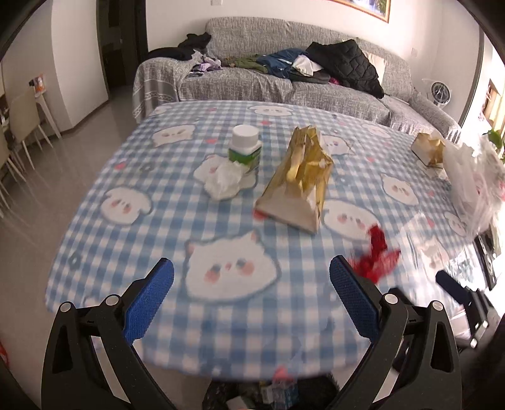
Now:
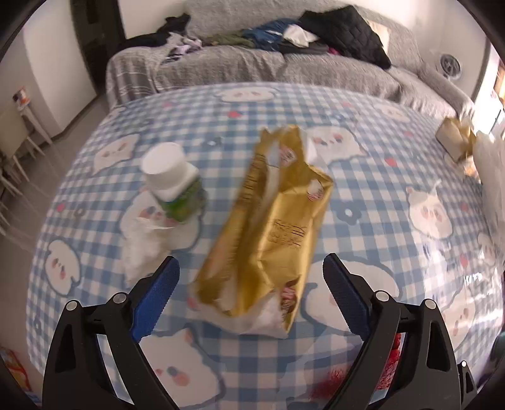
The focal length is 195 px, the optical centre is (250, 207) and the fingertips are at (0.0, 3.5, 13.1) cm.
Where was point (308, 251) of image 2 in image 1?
[322, 191]
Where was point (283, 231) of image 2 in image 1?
[308, 179]
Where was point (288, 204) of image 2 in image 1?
[309, 168]
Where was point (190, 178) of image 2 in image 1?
[258, 145]
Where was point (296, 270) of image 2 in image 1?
[318, 198]
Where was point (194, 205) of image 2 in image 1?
[255, 164]
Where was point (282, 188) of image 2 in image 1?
[305, 160]
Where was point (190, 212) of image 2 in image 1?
[251, 168]
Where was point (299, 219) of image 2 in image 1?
[316, 175]
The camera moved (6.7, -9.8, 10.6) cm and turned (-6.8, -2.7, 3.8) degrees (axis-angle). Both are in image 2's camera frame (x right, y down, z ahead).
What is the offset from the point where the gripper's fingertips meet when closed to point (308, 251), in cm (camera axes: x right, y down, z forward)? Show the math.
Match in image 1: (322, 191)
Lens distortion: small
With the camera's turn undone = (322, 191) rotated by (6.8, 2.7, -3.8) degrees = (332, 162)
Disparity in y = 162 − 251 = -89 px
Pixels from centre = 162 − 207 = -45 px
Depth = (focal length × move down − pixels from centre × move ahead) ÷ disparity = (195 × (-9.8) − (-45) × 10.6) ÷ (-89) = (-1911 − (-477)) ÷ (-89) = -1434 ÷ (-89) = 16.1 cm
Right of the camera ≈ 5.0 cm
Down from the camera ≈ 3.9 cm
From the fingertips = (right, down, depth) − fingertips = (5.0, 3.9, 16.1) − (0.0, 3.5, 13.1) = (5.0, 0.4, 3.0) cm
Between the fingers? no
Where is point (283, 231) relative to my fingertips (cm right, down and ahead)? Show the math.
Match in image 1: (308, 179)
Lens distortion: small
With the camera's turn undone = (308, 179) rotated by (6.8, 2.7, -3.8) degrees = (317, 150)
Disparity in y = 150 − 231 = -81 px
Pixels from centre = 150 − 207 = -57 px
Depth = (focal length × move down − pixels from centre × move ahead) ÷ disparity = (195 × (-9.8) − (-57) × 10.6) ÷ (-81) = (-1911 − (-604.2)) ÷ (-81) = -1306.8 ÷ (-81) = 16.1 cm
Right of the camera = (x − centre x) × depth ÷ focal length = (283 − 250) × 16.1 ÷ 195 = 2.7 cm
Down from the camera = (y − centre y) × depth ÷ focal length = (231 − 207) × 16.1 ÷ 195 = 2.0 cm
From the fingertips = (right, down, depth) − fingertips = (2.7, 2.0, 16.1) − (0.0, 3.5, 13.1) = (2.7, -1.5, 3.0) cm
Between the fingers? no
